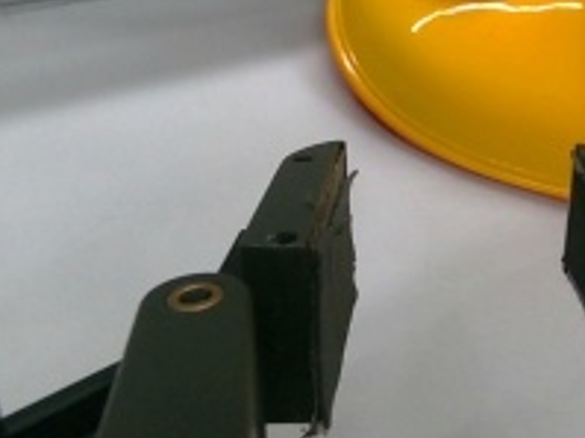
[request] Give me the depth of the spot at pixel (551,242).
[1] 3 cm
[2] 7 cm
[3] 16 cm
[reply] 3
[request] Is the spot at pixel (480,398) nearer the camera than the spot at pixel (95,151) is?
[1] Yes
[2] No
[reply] 1
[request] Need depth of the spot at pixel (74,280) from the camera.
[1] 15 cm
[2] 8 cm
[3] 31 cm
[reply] 1
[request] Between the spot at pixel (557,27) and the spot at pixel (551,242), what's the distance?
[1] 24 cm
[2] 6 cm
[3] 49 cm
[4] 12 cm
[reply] 2
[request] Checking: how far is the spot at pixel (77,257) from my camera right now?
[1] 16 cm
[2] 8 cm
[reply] 1
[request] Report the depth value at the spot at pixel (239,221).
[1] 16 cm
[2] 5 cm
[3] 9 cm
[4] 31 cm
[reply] 1
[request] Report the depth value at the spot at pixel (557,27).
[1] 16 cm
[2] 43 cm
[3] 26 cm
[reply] 1
